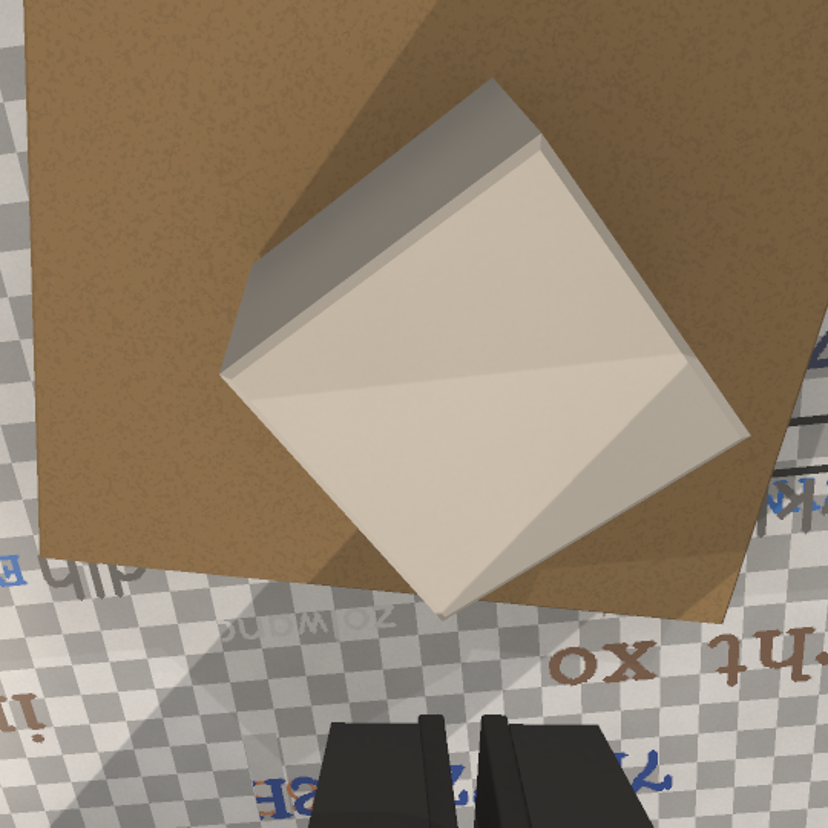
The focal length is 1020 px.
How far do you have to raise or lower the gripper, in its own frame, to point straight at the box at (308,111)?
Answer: up 4.1 centimeters
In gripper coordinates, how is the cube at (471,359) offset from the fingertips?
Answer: right 0.8 centimeters / up 1.4 centimeters / forward 6.8 centimeters
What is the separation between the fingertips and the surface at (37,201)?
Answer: approx. 14.6 centimeters
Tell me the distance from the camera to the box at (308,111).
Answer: approx. 18.9 centimeters
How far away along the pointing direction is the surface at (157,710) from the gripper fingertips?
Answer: approx. 15.2 centimeters
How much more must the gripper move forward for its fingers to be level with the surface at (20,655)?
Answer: approx. 15.2 centimeters
